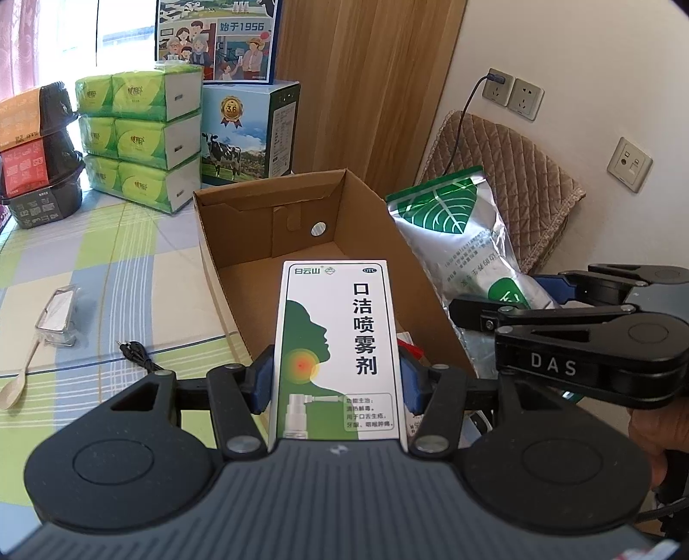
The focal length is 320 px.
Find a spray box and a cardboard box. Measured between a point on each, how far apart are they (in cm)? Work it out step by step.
Spray box: at (336, 380), depth ≈ 12.5 cm
Cardboard box: at (247, 125), depth ≈ 48.5 cm
Difference in the image plane ≈ 32.8 cm
Depth difference = 48.5 − 12.5 = 36.0 cm
Straight-line distance = √(difference in the image plane² + depth difference²) = √(32.8² + 36.0²) = 48.7 cm
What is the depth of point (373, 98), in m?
0.72
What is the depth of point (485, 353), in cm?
16.0
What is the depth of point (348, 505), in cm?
4.4
